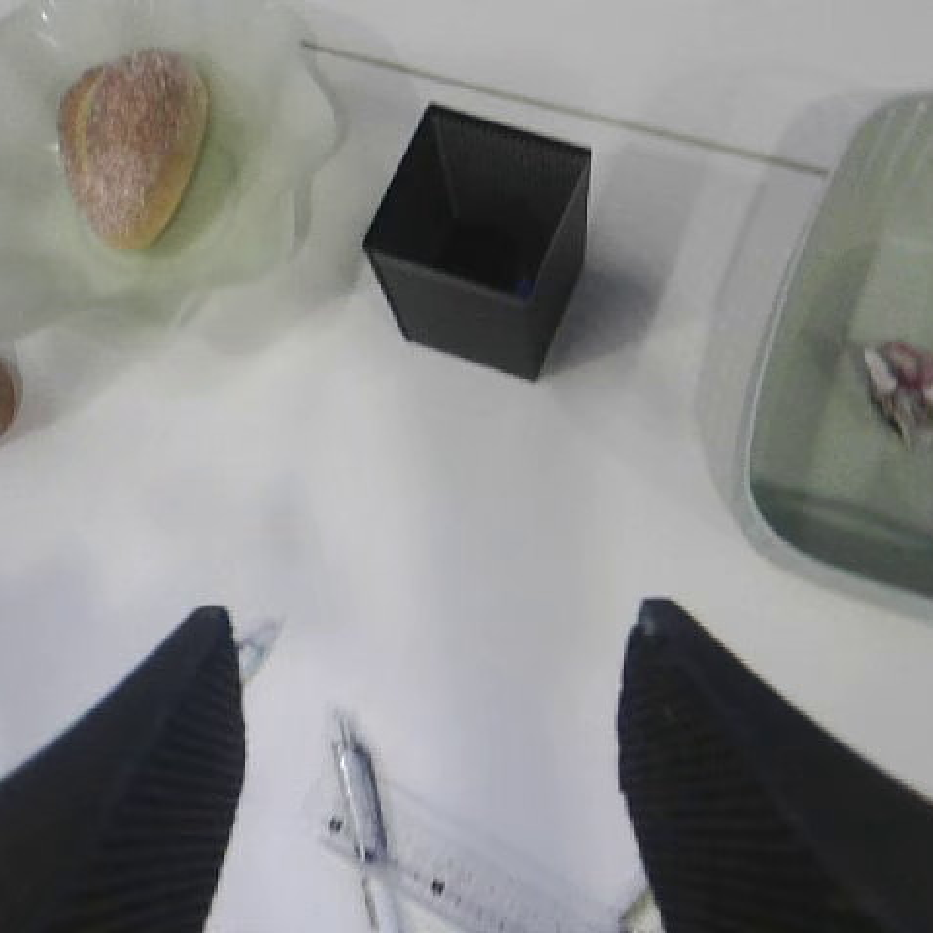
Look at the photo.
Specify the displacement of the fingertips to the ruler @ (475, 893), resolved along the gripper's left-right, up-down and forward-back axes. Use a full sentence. Getting the fingertips onto the ruler @ (475, 893) requires moving 2.4 cm to the right, 27.6 cm down and 19.0 cm forward.
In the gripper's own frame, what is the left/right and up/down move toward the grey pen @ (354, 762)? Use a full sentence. To line the gripper up with the grey pen @ (354, 762) in its own frame, it should move 2.7 cm to the left and 23.6 cm down.
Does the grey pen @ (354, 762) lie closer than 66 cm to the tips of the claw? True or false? true
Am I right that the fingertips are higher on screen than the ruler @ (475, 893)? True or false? True.
